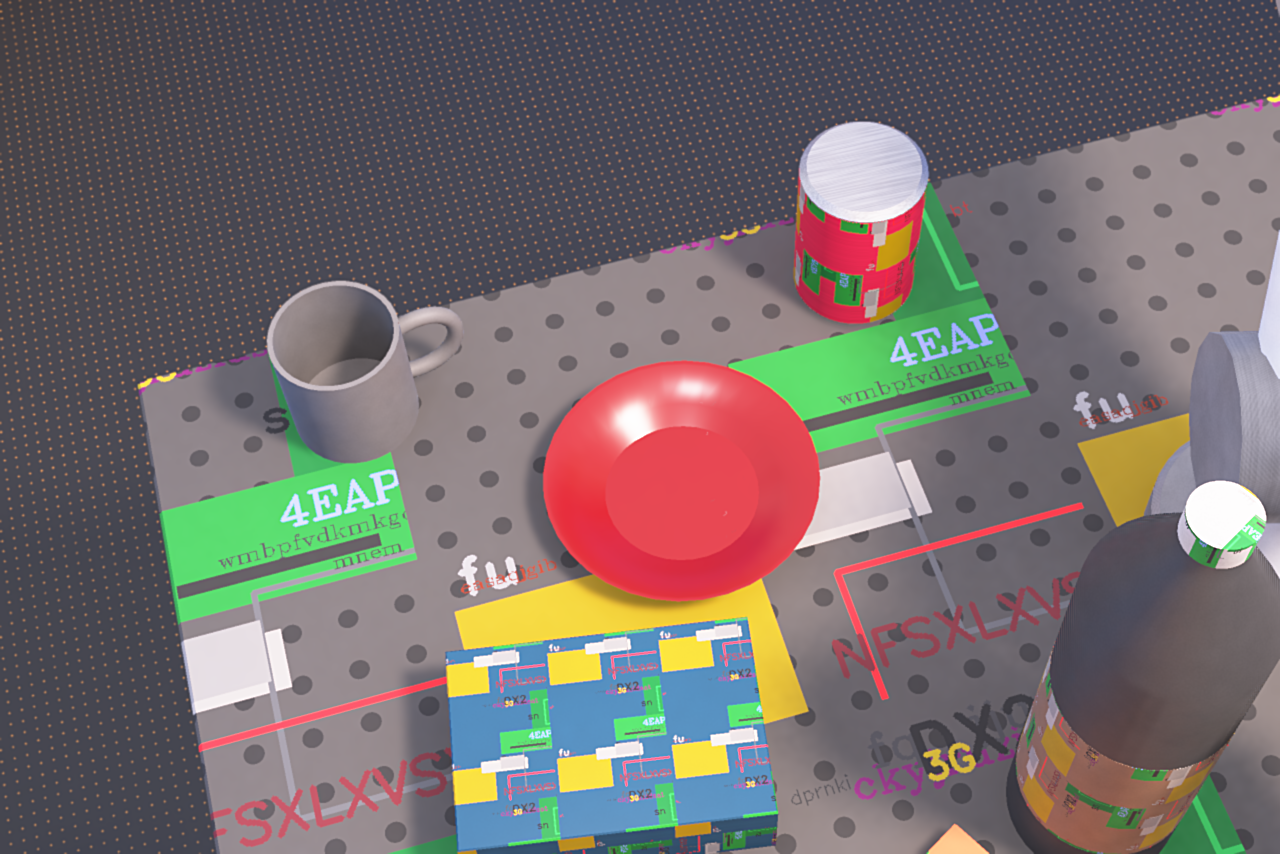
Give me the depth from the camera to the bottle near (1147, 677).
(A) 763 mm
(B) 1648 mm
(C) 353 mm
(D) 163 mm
A
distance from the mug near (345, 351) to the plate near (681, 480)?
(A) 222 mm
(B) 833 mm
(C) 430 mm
A
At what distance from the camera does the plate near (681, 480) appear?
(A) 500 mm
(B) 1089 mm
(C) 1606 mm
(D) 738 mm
B
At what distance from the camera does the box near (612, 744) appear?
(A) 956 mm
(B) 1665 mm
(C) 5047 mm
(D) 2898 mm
A
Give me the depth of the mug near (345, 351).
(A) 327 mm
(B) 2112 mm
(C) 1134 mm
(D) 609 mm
C
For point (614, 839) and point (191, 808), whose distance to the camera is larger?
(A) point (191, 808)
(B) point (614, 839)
A
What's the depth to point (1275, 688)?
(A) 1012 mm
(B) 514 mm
A
